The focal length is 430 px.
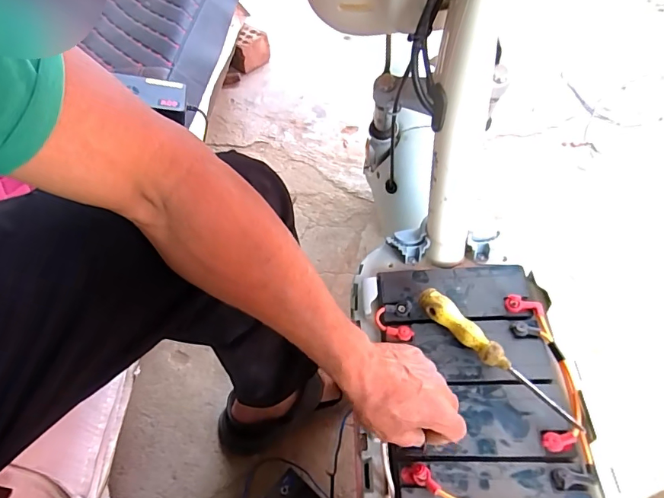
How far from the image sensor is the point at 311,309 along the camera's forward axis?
35.9cm

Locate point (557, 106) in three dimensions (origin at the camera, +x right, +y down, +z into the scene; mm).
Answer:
(641, -409, 1320)

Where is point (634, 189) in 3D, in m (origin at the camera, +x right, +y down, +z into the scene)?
(0.746, -0.149, 1.158)

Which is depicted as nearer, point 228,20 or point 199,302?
point 199,302

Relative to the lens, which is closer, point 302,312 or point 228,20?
point 302,312

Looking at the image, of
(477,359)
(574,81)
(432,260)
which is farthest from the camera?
(574,81)

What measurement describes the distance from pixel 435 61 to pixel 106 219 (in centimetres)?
41.2

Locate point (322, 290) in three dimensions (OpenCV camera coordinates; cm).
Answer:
(-0.9, 3.6, 37.4)

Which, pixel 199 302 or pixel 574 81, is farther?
pixel 574 81

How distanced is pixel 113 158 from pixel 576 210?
3.601 feet

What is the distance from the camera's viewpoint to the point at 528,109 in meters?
1.28

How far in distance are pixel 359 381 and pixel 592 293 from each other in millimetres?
766

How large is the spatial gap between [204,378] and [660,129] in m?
1.41

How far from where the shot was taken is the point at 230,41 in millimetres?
1111

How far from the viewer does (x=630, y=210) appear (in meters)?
1.12

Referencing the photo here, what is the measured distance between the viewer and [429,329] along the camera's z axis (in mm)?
541

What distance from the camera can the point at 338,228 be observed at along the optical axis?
1016mm

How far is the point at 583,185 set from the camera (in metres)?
1.16

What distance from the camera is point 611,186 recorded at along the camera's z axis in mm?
1165

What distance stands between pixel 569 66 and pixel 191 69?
1.19m

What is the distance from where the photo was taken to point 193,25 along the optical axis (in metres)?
0.88

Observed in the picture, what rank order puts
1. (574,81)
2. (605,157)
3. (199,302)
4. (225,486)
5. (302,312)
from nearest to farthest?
(302,312)
(199,302)
(225,486)
(605,157)
(574,81)

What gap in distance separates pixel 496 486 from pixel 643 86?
1.49 m
